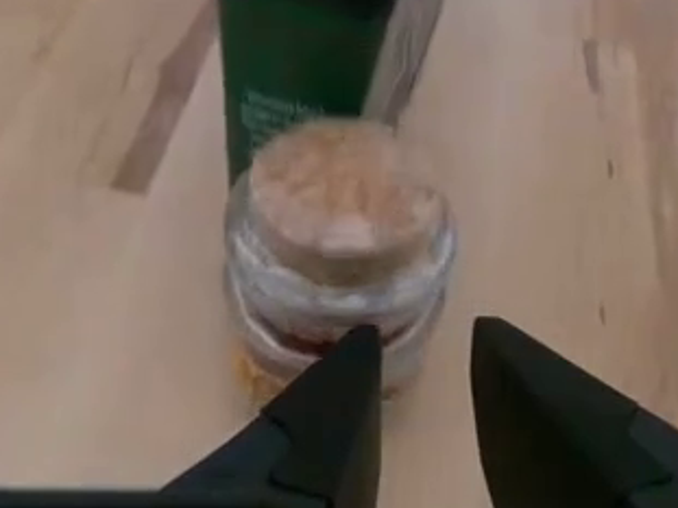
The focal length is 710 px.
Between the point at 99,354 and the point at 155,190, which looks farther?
the point at 155,190

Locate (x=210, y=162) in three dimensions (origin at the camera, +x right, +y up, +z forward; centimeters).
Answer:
(-3.5, 2.5, 19.7)

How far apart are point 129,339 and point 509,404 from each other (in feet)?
0.343

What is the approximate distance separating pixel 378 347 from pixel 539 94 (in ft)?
0.518

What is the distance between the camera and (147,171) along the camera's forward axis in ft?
0.630

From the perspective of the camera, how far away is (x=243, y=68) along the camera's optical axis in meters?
0.124

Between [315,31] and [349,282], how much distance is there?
4.2 centimetres

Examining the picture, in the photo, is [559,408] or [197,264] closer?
[559,408]

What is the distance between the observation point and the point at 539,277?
186 mm

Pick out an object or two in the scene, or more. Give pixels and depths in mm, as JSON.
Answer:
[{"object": "tiny brownish jar", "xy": [341, 262], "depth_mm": 109}]

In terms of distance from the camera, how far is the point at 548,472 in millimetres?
73

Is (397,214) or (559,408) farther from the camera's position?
(397,214)

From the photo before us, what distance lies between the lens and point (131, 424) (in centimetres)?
15.2

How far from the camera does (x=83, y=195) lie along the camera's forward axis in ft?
0.608

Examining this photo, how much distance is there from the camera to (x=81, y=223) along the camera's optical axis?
0.592ft

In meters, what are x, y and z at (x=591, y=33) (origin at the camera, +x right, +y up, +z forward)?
(0.092, 0.080, 0.252)

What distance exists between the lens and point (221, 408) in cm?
15.7
